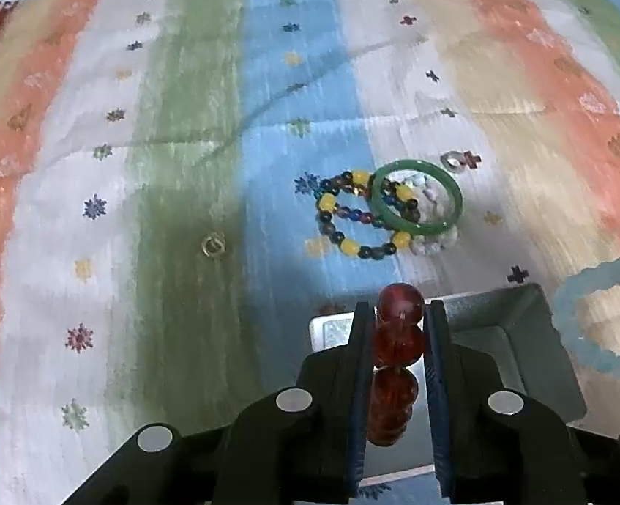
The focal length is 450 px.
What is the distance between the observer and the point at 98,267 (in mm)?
326

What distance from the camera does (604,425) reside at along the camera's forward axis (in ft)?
0.810

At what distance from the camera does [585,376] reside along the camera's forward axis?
26.9 centimetres

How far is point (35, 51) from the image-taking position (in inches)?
18.79

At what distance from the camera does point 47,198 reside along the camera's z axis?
35.9 cm

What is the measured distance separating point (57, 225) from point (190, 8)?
331 mm

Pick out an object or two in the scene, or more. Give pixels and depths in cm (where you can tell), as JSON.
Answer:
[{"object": "multicoloured bead bracelet", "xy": [350, 212]}, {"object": "red bead bracelet", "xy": [396, 347]}, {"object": "gold ring", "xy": [215, 246]}, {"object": "green bangle", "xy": [416, 195]}, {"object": "silver metal tray", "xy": [526, 318], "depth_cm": 25.3}, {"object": "pale bead bracelet", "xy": [435, 241]}]

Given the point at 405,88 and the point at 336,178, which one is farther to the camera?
the point at 405,88

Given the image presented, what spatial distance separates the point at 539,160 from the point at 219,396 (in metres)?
0.337

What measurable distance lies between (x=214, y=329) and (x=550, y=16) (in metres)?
0.600

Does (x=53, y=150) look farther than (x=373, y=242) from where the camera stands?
Yes

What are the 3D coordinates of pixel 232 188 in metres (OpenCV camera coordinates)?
(-0.065, -0.052, 0.366)

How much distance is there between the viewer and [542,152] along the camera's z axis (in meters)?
0.376

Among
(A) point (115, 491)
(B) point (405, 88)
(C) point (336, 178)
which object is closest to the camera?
(A) point (115, 491)

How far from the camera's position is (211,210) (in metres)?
0.355

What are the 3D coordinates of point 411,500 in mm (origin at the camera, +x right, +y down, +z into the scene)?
(54, 153, 240)

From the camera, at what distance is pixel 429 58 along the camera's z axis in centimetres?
44.0

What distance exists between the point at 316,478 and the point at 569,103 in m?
0.487
